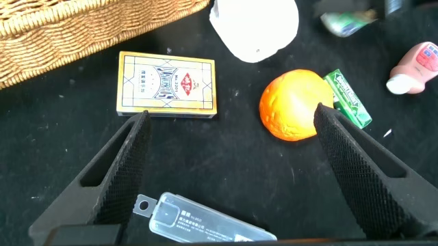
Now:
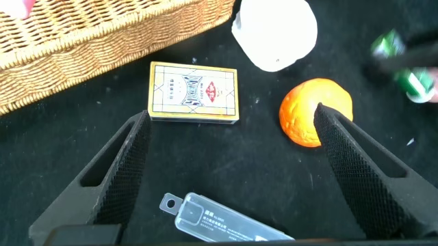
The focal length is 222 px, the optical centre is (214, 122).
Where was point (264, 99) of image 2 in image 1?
[244, 91]
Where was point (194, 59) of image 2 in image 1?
[169, 49]
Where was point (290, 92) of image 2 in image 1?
[270, 84]
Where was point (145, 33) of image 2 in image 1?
[111, 19]
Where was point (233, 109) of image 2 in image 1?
[211, 103]
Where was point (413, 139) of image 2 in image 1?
[390, 129]
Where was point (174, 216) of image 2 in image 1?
[147, 218]
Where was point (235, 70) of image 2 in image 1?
[212, 61]
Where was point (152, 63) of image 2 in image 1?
[121, 53]
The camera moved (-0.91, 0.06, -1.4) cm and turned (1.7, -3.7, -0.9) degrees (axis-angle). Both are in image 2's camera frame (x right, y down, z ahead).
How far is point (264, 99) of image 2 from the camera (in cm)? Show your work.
In image 1: (244, 91)
Lens distortion: small
With the camera's turn undone = (244, 91) rotated by (-1.7, 3.7, 0.9) degrees = (259, 98)
Parallax in x = 259 - 264 = -5 px, too small to triangulate
Estimated depth ≈ 27.2 cm
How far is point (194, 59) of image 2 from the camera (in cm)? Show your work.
In image 1: (169, 49)
Lens distortion: small
With the camera's turn undone = (169, 49) rotated by (-1.7, 3.7, 0.9) degrees = (185, 56)
Parallax in x = 185 - 194 = -9 px, too small to triangulate
Estimated depth ≈ 26.6 cm
